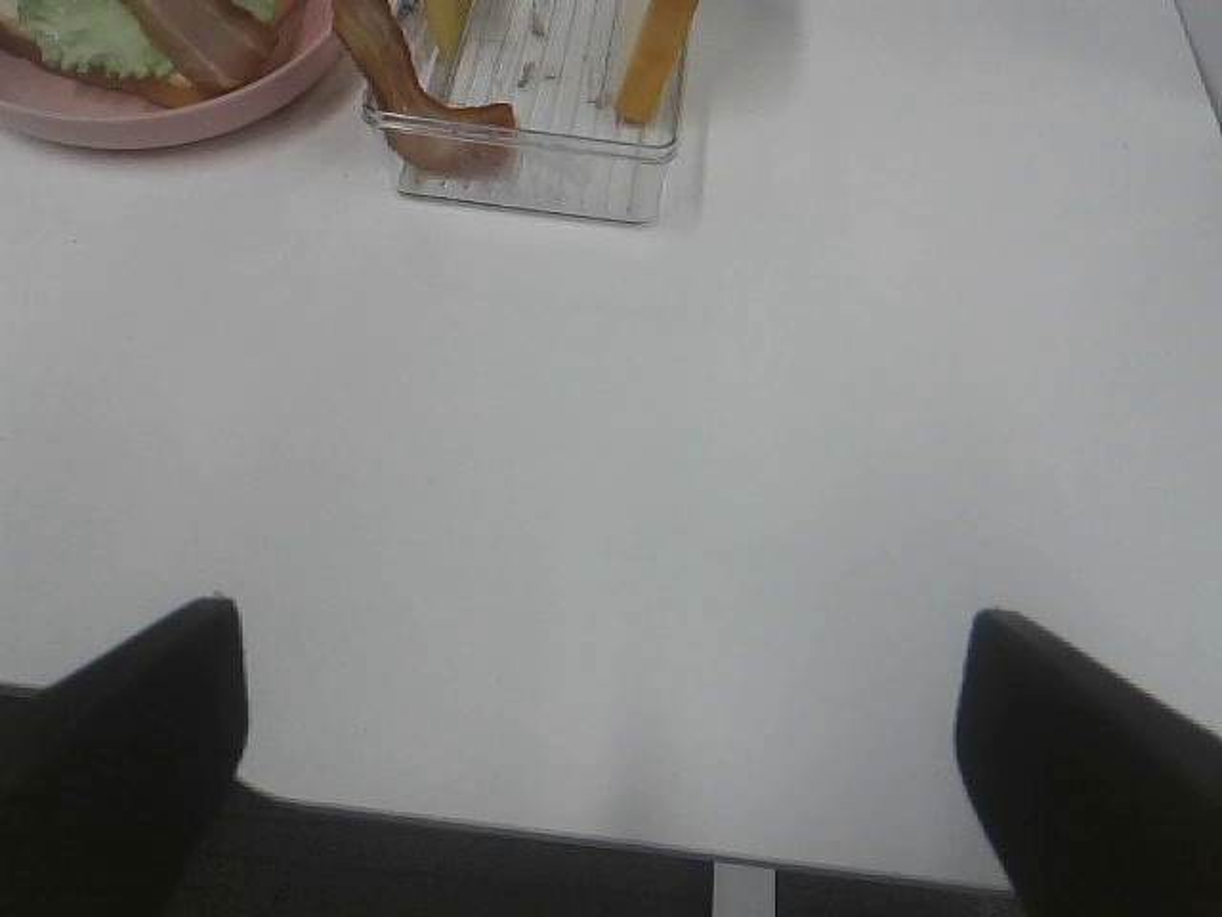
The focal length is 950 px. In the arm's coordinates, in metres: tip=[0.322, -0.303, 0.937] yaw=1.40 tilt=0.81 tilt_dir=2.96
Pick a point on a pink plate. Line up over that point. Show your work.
Pink plate: at (48, 106)
Spot straight below the gripper: (584, 797)
Error right in the picture: about -0.244 m
Error up in the picture: about 0.294 m
Picture right, in the arm's axes = (cos(yaw), sin(yaw)) = (cos(1.40), sin(1.40)) = (0.170, 0.985)
Picture up, in the arm's axes = (-sin(yaw), cos(yaw)) = (-0.985, 0.170)
Move = error right * picture right + error up * picture up = -0.244 * (0.170, 0.985) + 0.294 * (-0.985, 0.170) = (-0.331, -0.190) m
Goal = tip + move = (0.322, -0.303) + (-0.331, -0.190) = (-0.009, -0.493) m
Length of the move = sqrt((-0.331)^2 + (-0.190)^2) = 0.382 m
Lined up before moving (within 0.02 m)? 0.382 >= 0.02, so no
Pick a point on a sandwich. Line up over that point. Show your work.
Sandwich: at (176, 52)
Spot straight below the gripper: (584, 797)
Error right in the picture: about -0.184 m
Error up in the picture: about 0.309 m
Picture right, in the arm's axes = (cos(yaw), sin(yaw)) = (cos(1.40), sin(1.40)) = (0.170, 0.985)
Picture up, in the arm's axes = (-sin(yaw), cos(yaw)) = (-0.985, 0.170)
Move = error right * picture right + error up * picture up = -0.184 * (0.170, 0.985) + 0.309 * (-0.985, 0.170) = (-0.336, -0.129) m
Goal = tip + move = (0.322, -0.303) + (-0.336, -0.129) = (-0.014, -0.432) m
Length of the move = sqrt((-0.336)^2 + (-0.129)^2) = 0.360 m
Lined up before moving (within 0.02 m)? 0.360 >= 0.02, so no
